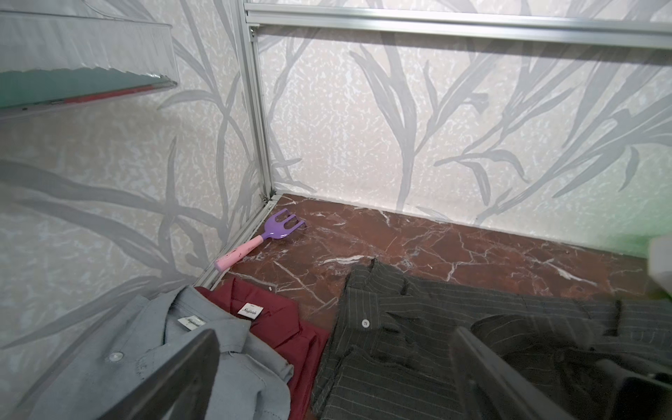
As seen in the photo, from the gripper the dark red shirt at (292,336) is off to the left.
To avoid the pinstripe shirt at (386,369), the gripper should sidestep left.
